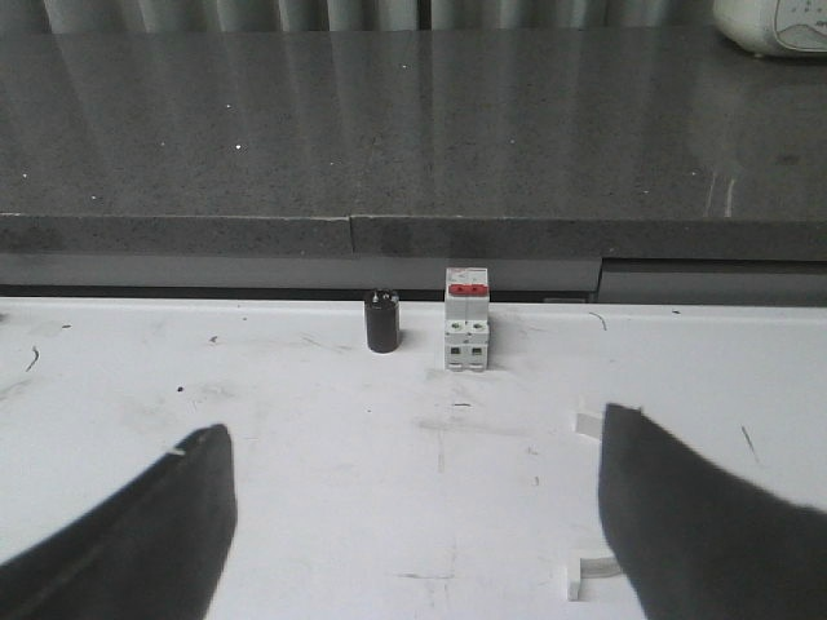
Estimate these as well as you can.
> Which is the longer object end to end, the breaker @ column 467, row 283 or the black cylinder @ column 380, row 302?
breaker
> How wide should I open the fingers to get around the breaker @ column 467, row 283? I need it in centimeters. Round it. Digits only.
3
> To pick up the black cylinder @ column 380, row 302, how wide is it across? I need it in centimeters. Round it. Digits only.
3
